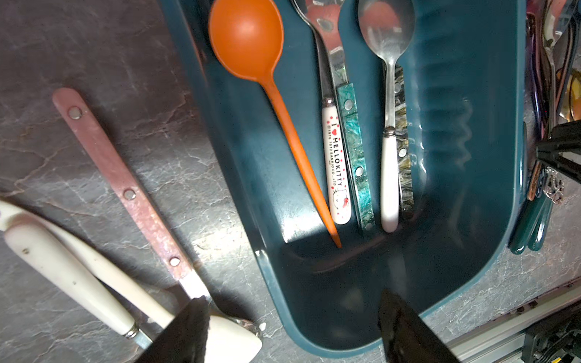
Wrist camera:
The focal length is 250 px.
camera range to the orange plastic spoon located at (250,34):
5.1 inches
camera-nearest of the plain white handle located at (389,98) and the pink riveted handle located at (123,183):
The pink riveted handle
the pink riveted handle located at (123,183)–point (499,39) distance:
8.7 inches
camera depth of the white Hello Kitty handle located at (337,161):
6.7 inches
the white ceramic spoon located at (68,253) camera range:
5.5 inches
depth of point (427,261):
7.2 inches
